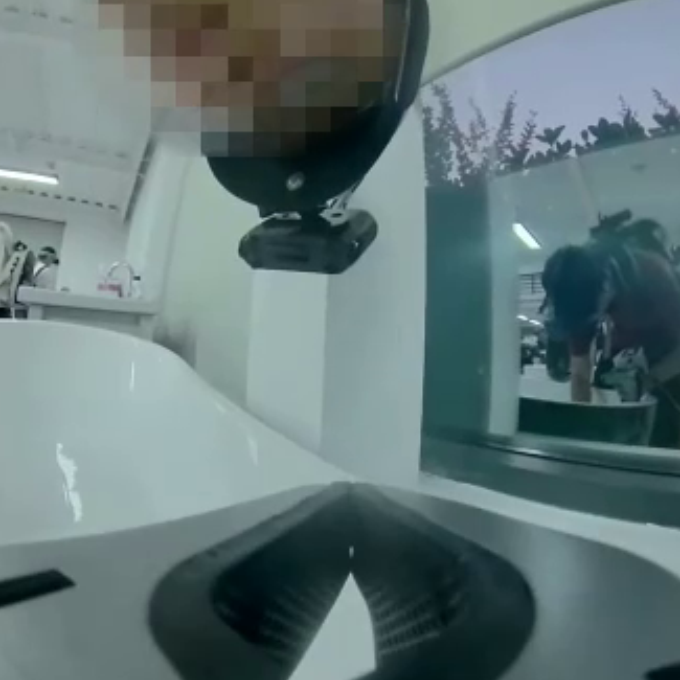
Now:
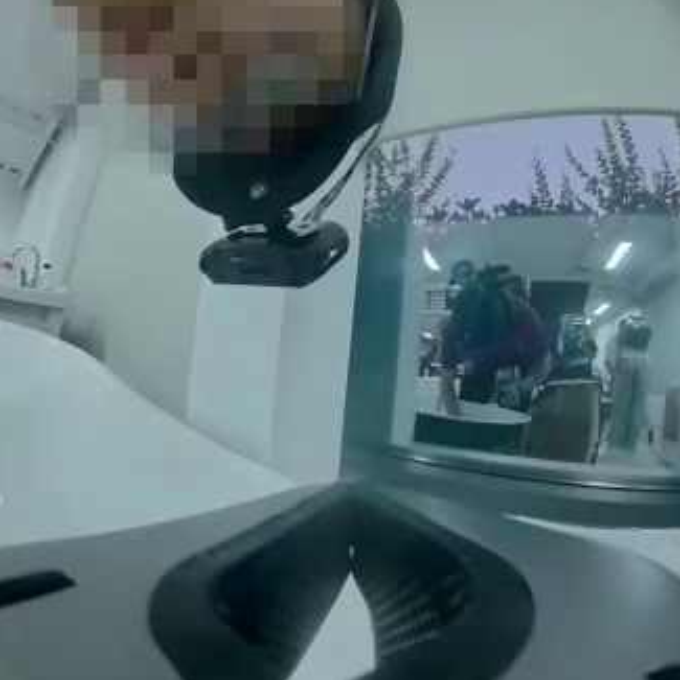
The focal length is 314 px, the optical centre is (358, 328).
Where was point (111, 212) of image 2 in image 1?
[195, 223]
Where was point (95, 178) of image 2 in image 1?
[179, 198]
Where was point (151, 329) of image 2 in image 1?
[232, 324]
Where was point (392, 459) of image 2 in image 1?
[489, 450]
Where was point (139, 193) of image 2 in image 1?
[215, 200]
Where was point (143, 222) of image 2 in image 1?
[220, 226]
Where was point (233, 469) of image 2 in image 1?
[278, 455]
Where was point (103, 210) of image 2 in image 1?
[188, 223]
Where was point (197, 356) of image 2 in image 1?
[254, 335]
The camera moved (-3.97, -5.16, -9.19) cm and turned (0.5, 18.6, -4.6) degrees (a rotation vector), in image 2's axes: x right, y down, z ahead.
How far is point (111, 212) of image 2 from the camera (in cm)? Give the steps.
Match in image 1: (195, 223)
Lens distortion: too large to triangulate
Depth by eye ≈ 120.9 cm
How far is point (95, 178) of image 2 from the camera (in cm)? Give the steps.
Match in image 1: (179, 198)
Lens distortion: too large to triangulate
Depth by eye ≈ 143.3 cm
